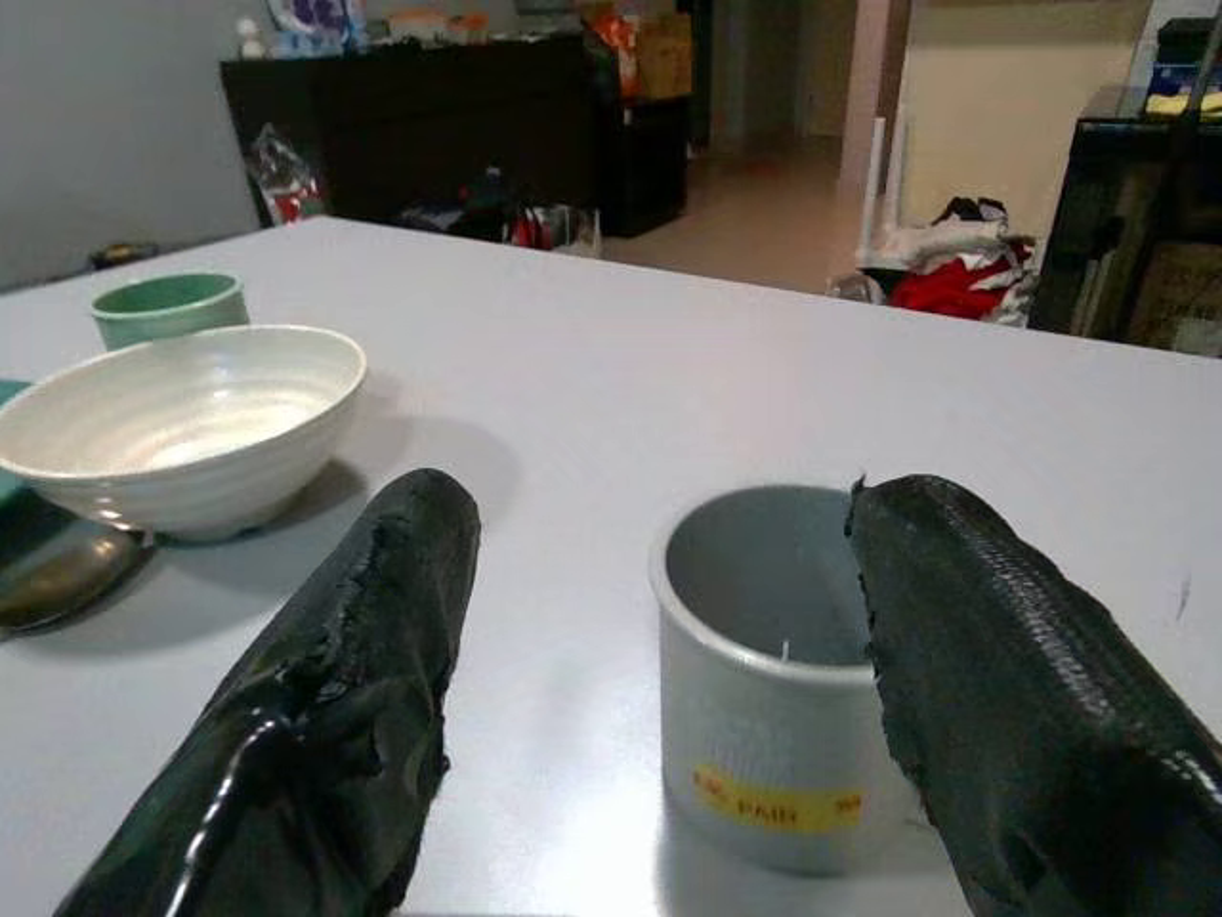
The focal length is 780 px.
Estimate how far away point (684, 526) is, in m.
0.228
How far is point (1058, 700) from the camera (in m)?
0.060
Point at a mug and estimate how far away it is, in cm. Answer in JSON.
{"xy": [778, 765], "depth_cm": 19.2}
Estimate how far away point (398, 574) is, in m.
0.073
